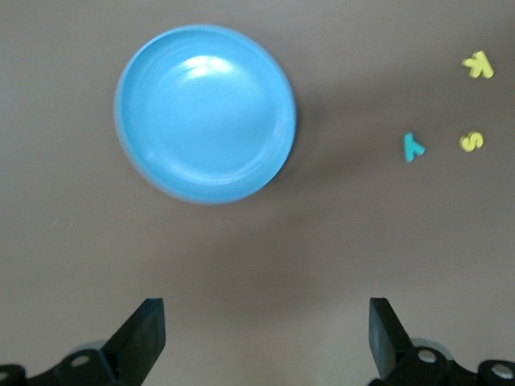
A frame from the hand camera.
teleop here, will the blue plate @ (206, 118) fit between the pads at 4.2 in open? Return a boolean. False
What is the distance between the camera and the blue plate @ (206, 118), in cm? ~40.3 cm
